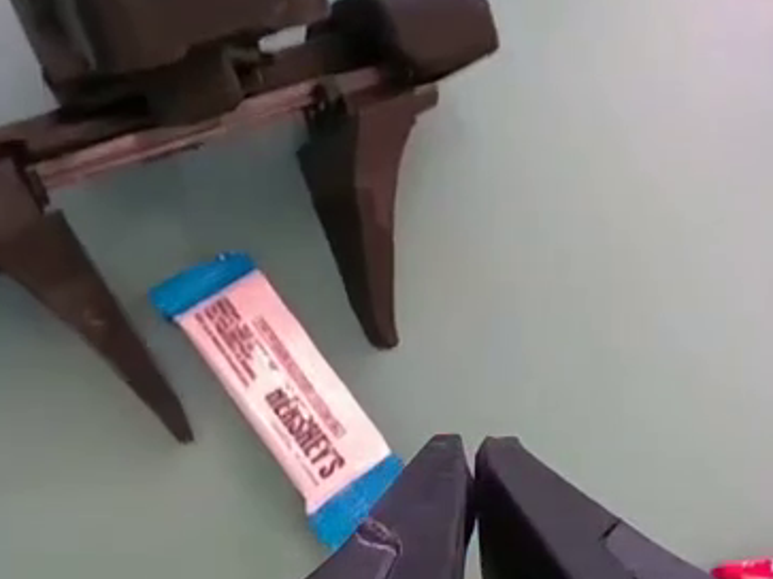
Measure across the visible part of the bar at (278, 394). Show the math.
Actual size ≈ 3.0 cm
Opposite edges: (245, 418), (327, 360)
Apparent size = √((327 - 245)² + (418 - 360)²) = 100 px
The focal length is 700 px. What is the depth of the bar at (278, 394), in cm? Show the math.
Distance = focal length · actual size / apparent size = 700 · 3.0 / 100 = 21.0 cm
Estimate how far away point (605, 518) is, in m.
0.077
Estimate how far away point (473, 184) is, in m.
0.253
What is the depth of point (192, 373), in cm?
20.9
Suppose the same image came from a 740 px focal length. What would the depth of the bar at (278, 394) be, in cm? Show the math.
Distance = focal length · actual size / apparent size = 740 · 3.0 / 100 = 22.2 cm
